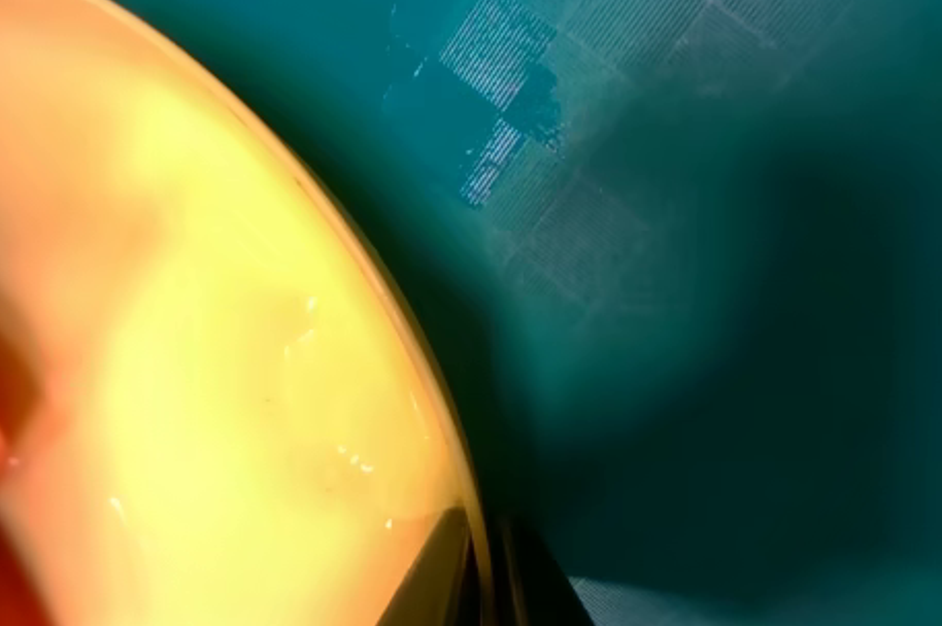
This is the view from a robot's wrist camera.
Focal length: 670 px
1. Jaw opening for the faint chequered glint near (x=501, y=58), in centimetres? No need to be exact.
Roughly 1 centimetre.
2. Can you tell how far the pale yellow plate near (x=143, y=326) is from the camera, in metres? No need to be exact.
Approximately 0.11 metres.
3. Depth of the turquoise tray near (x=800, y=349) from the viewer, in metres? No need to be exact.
That's 0.08 metres.
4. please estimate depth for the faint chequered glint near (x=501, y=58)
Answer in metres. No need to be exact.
Approximately 0.09 metres.
